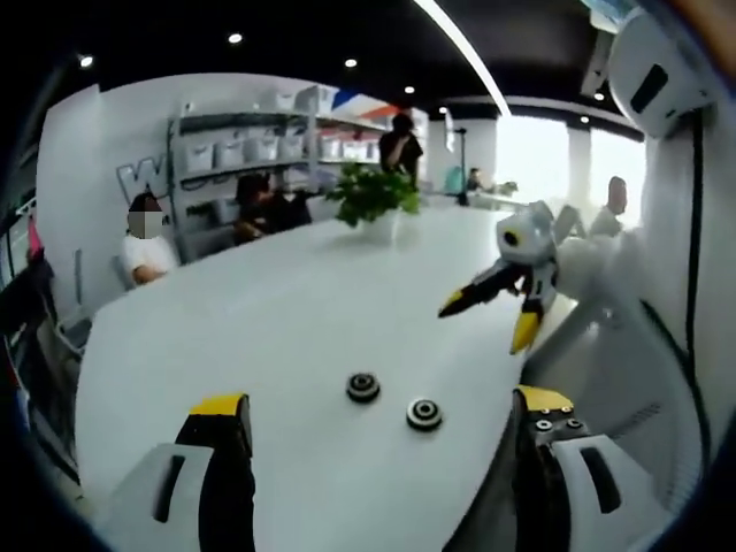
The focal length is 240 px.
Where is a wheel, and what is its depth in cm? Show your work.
Pixel: (362, 386)
Opposite edges: (347, 388), (380, 388)
Size in the image = 380 - 347 = 33 px
True size: about 4.1 cm
Depth = focal length * true size / size in the image = 240 * 4.1 / 33 = 29.8 cm
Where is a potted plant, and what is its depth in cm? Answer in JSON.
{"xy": [370, 196], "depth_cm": 83.1}
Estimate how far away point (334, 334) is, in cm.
42.6
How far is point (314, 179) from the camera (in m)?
2.420
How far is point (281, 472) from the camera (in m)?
0.189
